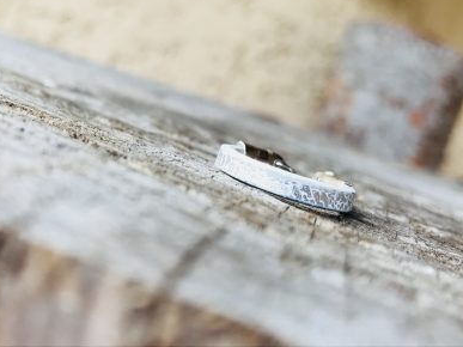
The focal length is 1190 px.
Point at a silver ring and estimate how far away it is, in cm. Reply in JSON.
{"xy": [284, 178], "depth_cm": 14.9}
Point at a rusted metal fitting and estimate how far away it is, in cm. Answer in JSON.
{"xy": [396, 93], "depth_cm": 32.4}
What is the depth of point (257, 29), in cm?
34.4
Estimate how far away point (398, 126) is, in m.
0.324
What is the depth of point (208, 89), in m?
0.340
